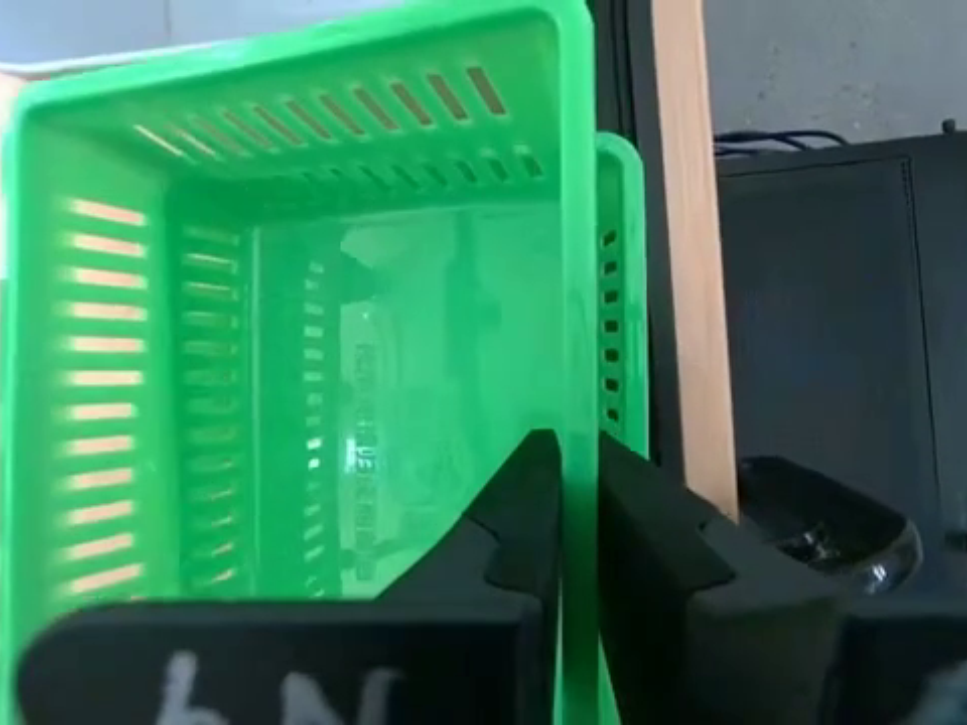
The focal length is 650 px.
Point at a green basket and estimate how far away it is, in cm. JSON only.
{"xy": [325, 280], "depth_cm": 17.0}
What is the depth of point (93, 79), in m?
0.12
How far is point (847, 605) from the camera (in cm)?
3.7
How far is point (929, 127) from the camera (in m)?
0.91
